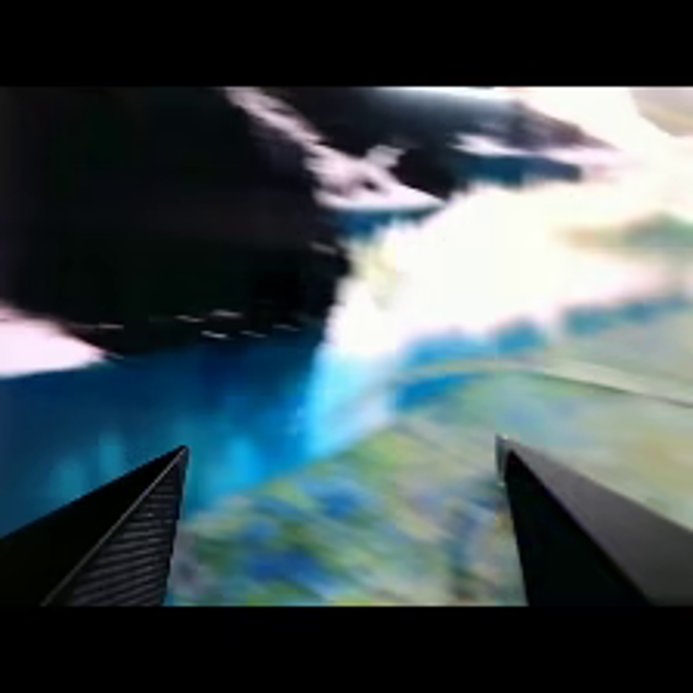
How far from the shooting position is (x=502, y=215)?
31.9 cm

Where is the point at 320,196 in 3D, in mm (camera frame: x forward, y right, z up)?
(314, -1, 68)

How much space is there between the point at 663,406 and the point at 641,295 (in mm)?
51

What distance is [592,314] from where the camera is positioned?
32.6cm

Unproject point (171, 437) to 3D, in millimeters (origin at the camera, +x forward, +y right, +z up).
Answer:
(322, -65, -34)

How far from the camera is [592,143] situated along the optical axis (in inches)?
12.56

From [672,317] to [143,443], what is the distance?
23.9 centimetres

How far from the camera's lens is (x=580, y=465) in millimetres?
330

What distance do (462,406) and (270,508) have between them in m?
0.096

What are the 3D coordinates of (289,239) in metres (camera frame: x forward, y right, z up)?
(0.314, -0.014, 0.050)

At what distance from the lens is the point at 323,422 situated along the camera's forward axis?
32.5 cm

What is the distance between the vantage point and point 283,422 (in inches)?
12.77

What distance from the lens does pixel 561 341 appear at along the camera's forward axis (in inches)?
12.88

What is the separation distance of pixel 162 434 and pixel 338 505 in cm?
8.3

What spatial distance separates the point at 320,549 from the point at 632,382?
15.7 centimetres

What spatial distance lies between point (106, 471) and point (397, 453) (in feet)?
0.415

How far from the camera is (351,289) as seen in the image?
1.045 feet

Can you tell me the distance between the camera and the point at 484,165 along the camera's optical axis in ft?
1.039
